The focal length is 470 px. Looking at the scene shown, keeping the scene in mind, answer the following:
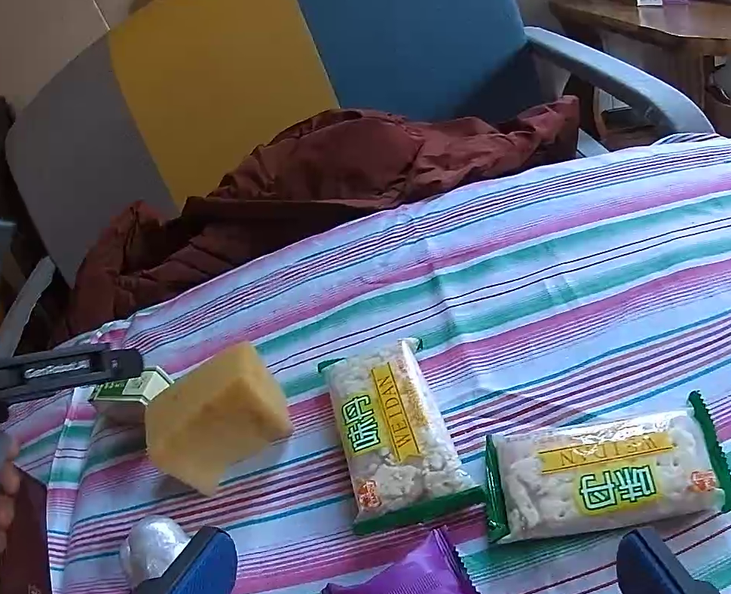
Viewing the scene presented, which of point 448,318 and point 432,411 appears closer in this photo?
point 432,411

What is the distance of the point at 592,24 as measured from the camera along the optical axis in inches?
31.10

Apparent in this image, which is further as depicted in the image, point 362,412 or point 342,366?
point 342,366

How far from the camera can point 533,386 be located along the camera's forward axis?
0.746 feet

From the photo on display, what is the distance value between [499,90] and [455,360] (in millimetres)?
732

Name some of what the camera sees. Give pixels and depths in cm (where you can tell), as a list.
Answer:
- wooden desk (700,29)
- dark red cardboard box (22,567)
- yellow sponge (218,413): 23.1 cm
- white wrapped ball (154,545): 19.3 cm

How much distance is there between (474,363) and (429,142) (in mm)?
349

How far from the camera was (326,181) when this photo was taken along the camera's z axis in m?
0.49

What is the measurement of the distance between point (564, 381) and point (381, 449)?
0.10 metres

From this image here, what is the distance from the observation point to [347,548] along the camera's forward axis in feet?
0.65

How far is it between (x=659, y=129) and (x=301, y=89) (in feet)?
2.00

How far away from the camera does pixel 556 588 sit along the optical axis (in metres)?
0.15

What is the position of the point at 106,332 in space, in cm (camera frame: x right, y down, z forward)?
(-28.2, 2.4, 44.8)

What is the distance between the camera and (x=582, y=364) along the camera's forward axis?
226 mm

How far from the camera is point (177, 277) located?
50.2 cm

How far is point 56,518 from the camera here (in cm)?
28.9

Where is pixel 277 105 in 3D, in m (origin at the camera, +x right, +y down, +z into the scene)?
(-0.172, -0.370, 0.823)

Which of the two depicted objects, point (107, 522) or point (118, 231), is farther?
point (118, 231)
